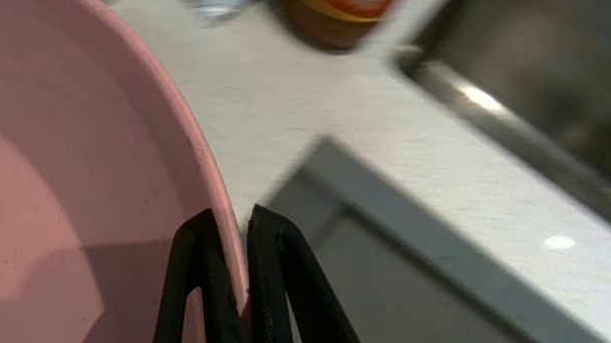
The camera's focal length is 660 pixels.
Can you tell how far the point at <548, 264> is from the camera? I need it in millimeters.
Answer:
453 millimeters
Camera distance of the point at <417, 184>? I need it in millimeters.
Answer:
453 millimeters
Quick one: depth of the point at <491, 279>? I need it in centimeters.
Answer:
45.4 centimeters
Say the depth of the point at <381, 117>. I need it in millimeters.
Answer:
473 millimeters
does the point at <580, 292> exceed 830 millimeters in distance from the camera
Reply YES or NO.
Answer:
NO
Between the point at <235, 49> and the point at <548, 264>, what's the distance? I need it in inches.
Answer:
9.9 inches
